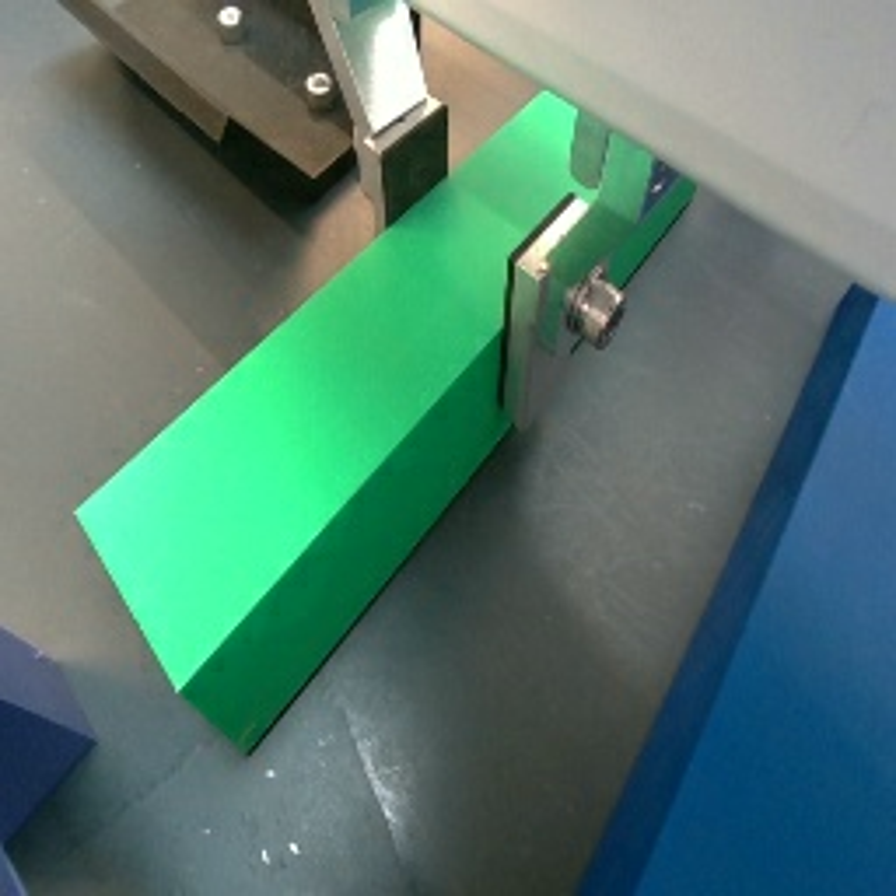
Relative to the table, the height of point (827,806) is 3.6 cm.
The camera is 13.2 cm above the table.
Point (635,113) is 9.1 cm above the table.
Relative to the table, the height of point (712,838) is 3.6 cm.
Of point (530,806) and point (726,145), point (726,145) is higher.
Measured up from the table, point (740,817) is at 3.6 cm.
